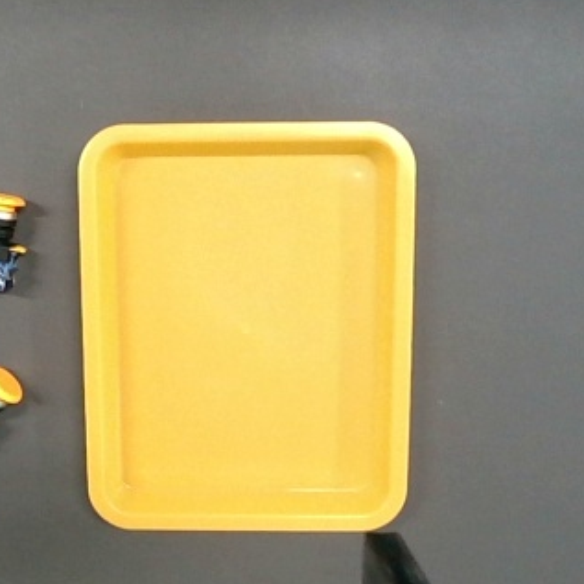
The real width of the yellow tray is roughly 263 mm.
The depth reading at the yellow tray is 594 mm.
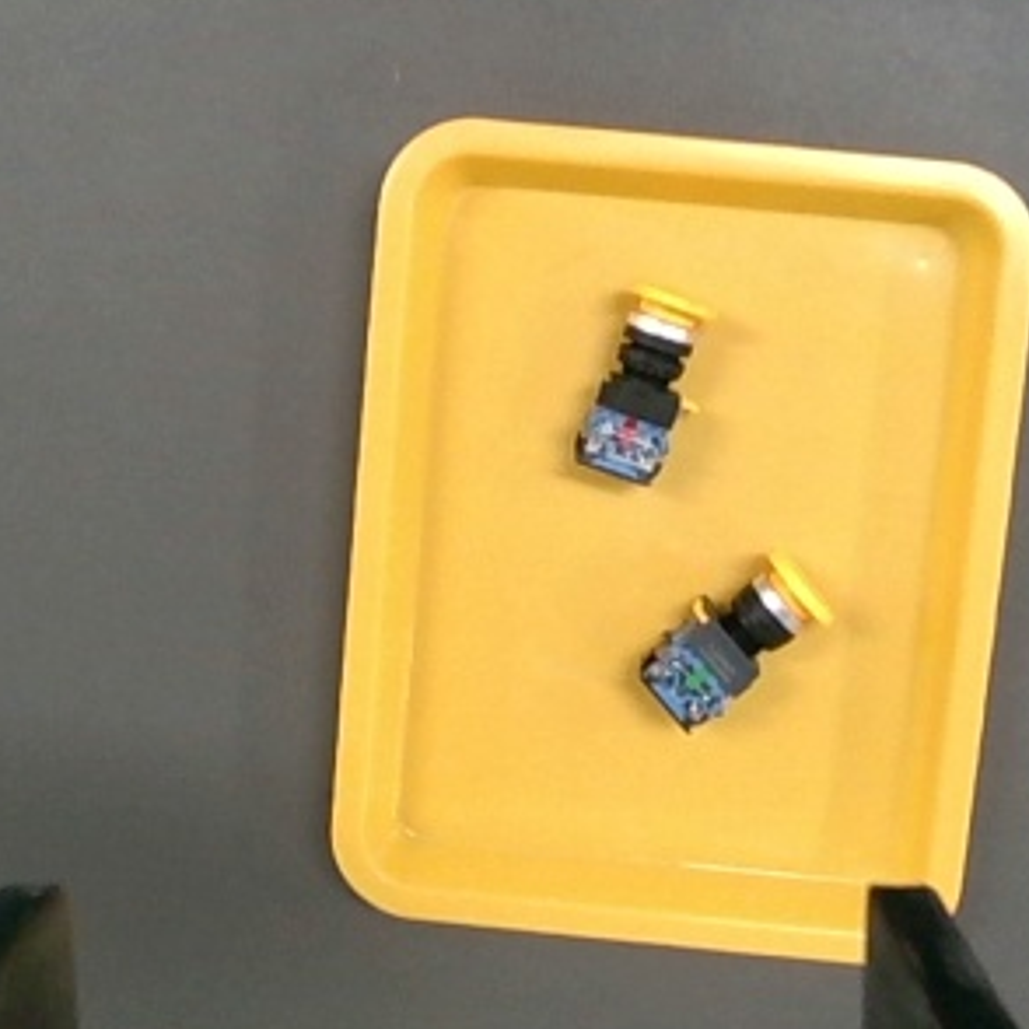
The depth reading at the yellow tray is 595 mm.
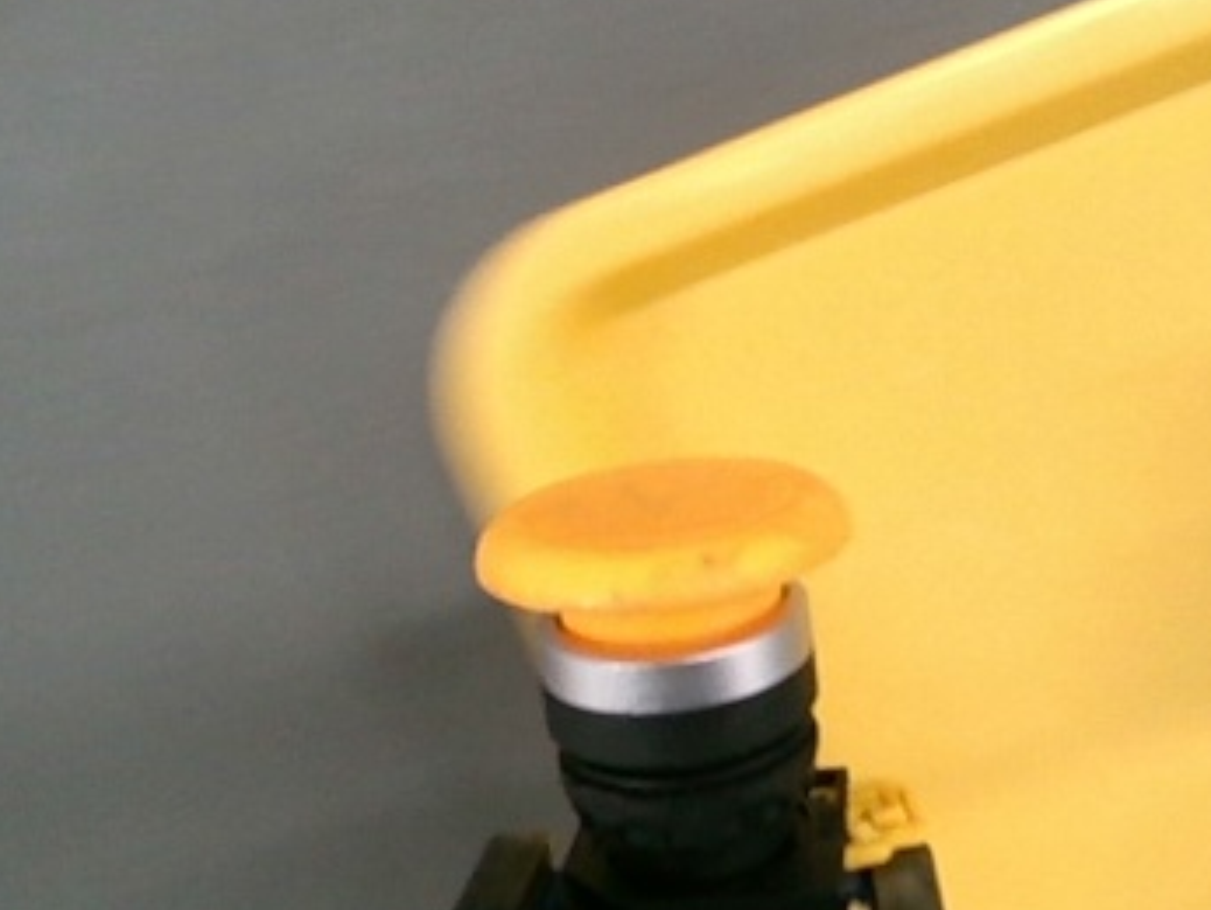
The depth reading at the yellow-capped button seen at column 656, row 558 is 131 mm.
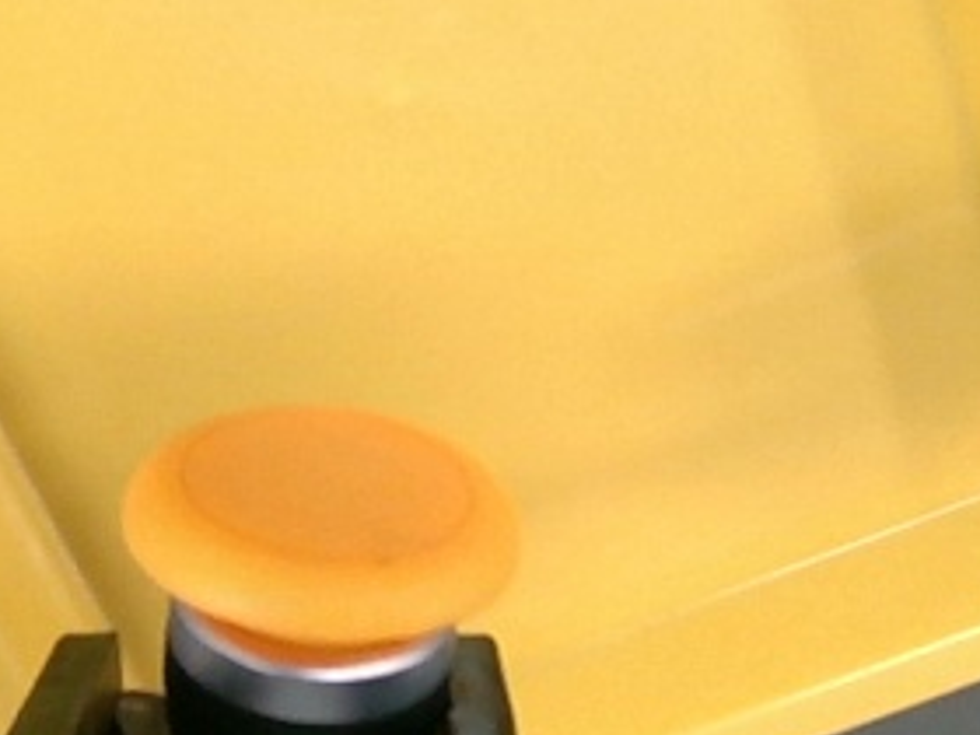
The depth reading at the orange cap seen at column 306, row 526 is 134 mm.
